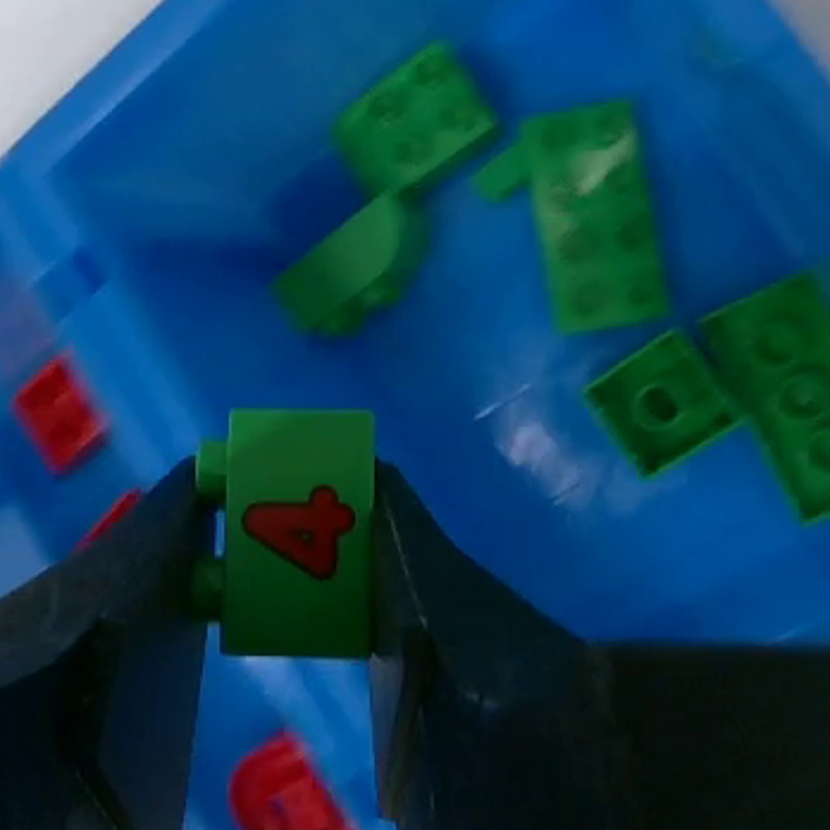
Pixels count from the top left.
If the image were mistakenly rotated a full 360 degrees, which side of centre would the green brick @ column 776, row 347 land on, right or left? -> Right.
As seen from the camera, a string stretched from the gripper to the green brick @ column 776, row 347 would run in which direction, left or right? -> Right.
